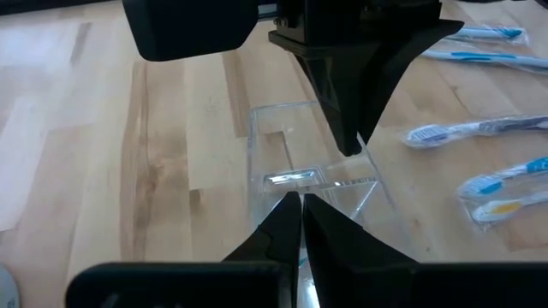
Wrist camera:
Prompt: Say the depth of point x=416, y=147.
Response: 9.8in

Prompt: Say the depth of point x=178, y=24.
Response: 3.4in

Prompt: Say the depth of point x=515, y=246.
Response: 7.8in

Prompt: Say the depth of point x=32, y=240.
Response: 8.8in

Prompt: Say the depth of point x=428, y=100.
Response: 11.4in

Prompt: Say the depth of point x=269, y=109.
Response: 11.5in

